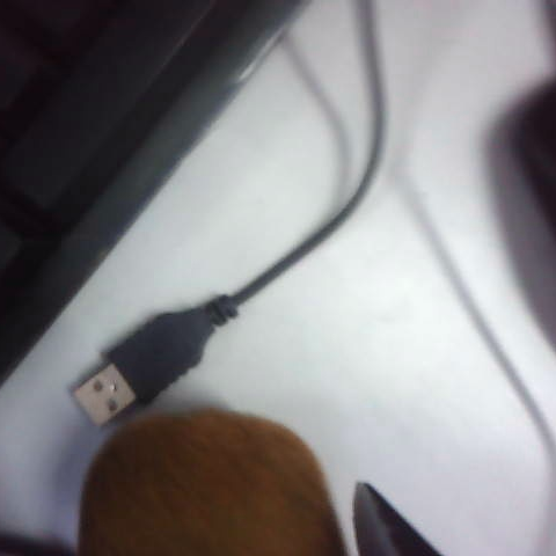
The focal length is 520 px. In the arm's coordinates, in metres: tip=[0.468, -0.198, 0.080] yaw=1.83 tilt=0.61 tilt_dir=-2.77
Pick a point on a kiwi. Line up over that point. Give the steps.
Kiwi: pixel (207, 488)
Going straight down, the gripper lands at: (159, 473)
Offset right in the picture ≈ 0.010 m
Offset up in the picture ≈ -0.003 m
Picture right, in the arm's axes = (cos(yaw), sin(yaw)) = (cos(1.83), sin(1.83)) = (-0.256, 0.967)
Picture up, in the arm's axes = (-sin(yaw), cos(yaw)) = (-0.967, -0.256)
Move = offset right × picture right + offset up × picture up = 0.010 × (-0.256, 0.967) + (-0.003) × (-0.967, -0.256) = (0.000, 0.010) m
New position = tip + move = (0.468, -0.198) + (0.000, 0.010) = (0.468, -0.188) m
Distance to move = √(0.000² + 0.010²) = 0.010 m
Lined up already (within 0.02 m)? 0.010 < 0.02, so yes
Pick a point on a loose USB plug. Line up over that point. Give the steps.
Loose USB plug: pixel (133, 370)
Going straight down, the gripper lands at: (159, 473)
Offset right in the picture ≈ -0.011 m
Offset up in the picture ≈ 0.018 m
Picture right, in the arm's axes = (cos(yaw), sin(yaw)) = (cos(1.83), sin(1.83)) = (-0.256, 0.967)
Picture up, in the arm's axes = (-sin(yaw), cos(yaw)) = (-0.967, -0.256)
Move = offset right × picture right + offset up × picture up = -0.011 × (-0.256, 0.967) + 0.018 × (-0.967, -0.256) = (-0.015, -0.015) m
New position = tip + move = (0.468, -0.198) + (-0.015, -0.015) = (0.453, -0.213) m
Distance to move = √((-0.015)² + (-0.015)²) = 0.021 m
Lined up already (within 0.02 m)? 0.021 ≥ 0.02, so no
